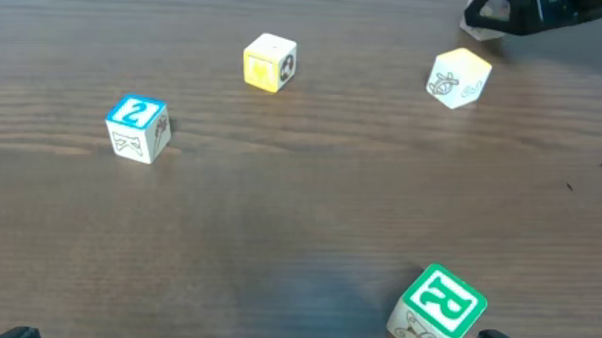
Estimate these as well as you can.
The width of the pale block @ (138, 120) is 4.3 centimeters.
